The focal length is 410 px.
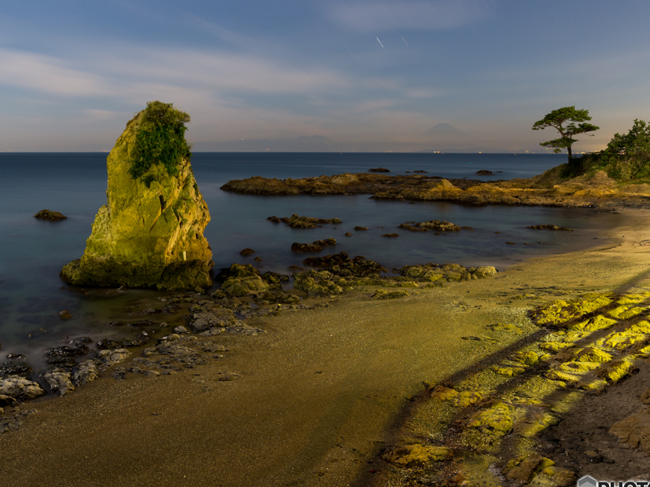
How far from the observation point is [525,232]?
1444 inches

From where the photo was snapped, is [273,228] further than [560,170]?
No

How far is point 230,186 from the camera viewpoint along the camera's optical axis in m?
74.4

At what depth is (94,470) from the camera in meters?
6.83

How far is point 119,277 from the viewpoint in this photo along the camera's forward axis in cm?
1911

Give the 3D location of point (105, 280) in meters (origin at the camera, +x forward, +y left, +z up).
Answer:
(19.06, 10.47, -1.74)

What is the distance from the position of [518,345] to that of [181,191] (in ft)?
57.1

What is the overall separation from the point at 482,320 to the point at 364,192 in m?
58.4

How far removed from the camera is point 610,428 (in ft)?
22.9

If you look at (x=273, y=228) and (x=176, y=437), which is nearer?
(x=176, y=437)

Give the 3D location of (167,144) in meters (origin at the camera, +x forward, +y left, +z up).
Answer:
(19.84, 7.78, 4.92)

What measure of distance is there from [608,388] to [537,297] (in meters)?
7.20

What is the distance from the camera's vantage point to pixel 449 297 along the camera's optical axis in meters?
16.2

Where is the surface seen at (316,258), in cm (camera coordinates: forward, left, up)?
(2532, 56, -95)

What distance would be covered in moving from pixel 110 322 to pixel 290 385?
8.93m

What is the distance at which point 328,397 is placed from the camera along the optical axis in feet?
29.7

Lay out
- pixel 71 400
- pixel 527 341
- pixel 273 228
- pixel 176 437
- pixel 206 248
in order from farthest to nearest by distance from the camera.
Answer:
1. pixel 273 228
2. pixel 206 248
3. pixel 527 341
4. pixel 71 400
5. pixel 176 437

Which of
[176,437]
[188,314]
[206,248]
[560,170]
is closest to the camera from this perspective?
[176,437]

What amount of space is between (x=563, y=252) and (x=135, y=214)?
2677 centimetres

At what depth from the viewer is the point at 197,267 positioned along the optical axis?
64.8 feet

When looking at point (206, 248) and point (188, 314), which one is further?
point (206, 248)

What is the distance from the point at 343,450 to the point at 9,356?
1107cm

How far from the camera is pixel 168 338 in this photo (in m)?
12.9
